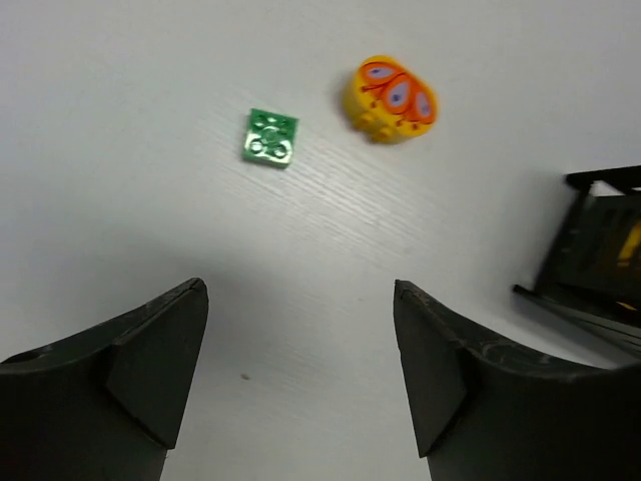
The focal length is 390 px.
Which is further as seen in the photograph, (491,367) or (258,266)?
(258,266)

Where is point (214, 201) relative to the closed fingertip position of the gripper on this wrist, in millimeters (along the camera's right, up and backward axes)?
(-63, 46, -124)

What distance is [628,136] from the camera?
33.0 cm

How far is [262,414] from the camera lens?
0.954 ft

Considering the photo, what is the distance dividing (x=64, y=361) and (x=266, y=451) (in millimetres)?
259

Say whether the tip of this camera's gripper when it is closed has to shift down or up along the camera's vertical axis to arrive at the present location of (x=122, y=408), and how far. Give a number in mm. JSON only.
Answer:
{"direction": "down", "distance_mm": 19}

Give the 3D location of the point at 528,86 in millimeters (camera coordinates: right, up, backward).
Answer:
(172, 126, -310)

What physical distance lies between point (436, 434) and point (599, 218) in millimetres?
271

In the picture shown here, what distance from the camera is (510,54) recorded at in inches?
12.04

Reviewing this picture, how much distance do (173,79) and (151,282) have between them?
13.8 cm

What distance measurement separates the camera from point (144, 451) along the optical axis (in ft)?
0.317

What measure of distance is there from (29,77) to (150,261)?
0.453ft

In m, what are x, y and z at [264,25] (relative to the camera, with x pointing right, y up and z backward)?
(-0.033, 0.152, -0.271)

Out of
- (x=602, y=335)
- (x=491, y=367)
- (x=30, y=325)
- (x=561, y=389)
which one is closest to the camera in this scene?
(x=561, y=389)

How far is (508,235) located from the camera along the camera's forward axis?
31.7 cm

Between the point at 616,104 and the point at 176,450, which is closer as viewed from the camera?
the point at 176,450

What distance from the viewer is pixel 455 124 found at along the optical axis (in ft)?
0.989

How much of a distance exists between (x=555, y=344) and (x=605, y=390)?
1.130 feet

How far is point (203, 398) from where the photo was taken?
0.282 metres

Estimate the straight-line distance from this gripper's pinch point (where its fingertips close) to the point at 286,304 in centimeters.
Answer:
14.2

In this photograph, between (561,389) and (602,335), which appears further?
(602,335)

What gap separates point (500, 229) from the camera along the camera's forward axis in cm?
31.5

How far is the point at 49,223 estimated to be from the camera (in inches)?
10.08

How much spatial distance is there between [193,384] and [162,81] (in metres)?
0.211

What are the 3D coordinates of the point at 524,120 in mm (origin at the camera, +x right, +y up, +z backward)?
(169, 99, -312)

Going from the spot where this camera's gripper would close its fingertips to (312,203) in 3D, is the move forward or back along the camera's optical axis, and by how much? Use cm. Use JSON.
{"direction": "forward", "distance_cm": 13.7}

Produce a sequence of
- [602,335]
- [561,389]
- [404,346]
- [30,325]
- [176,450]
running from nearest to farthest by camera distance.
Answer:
1. [561,389]
2. [404,346]
3. [30,325]
4. [176,450]
5. [602,335]
